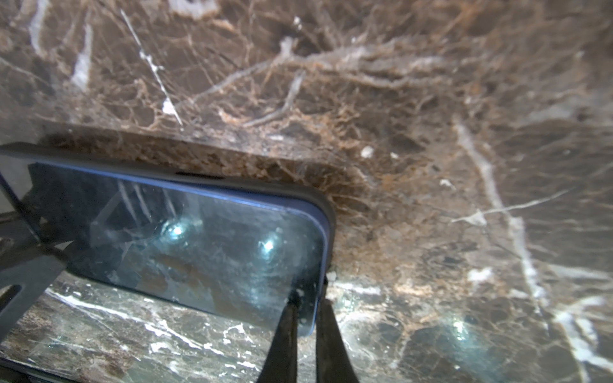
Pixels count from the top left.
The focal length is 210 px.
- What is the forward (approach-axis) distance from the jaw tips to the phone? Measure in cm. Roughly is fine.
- 1 centimeter
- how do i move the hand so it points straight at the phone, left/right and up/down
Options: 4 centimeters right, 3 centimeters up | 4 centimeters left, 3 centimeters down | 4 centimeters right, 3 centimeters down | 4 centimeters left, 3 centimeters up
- 4 centimeters left, 3 centimeters up
